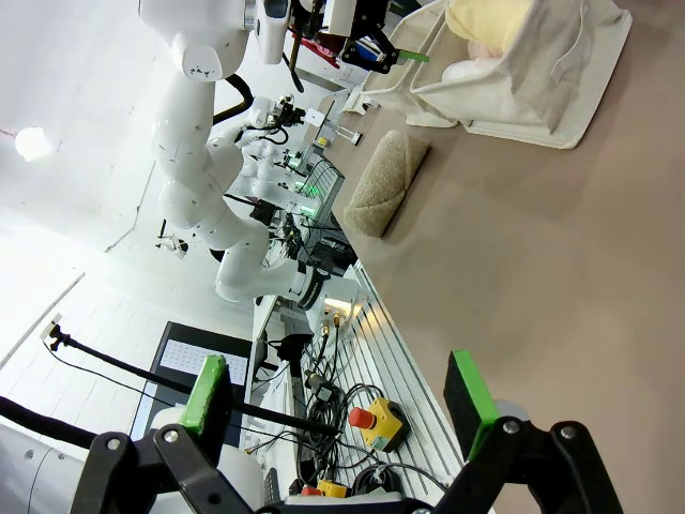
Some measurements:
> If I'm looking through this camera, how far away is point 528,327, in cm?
about 35 cm
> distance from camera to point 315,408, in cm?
about 103 cm
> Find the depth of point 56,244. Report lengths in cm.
about 356 cm
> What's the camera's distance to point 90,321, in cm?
about 293 cm
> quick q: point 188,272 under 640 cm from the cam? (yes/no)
yes
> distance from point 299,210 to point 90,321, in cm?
about 224 cm
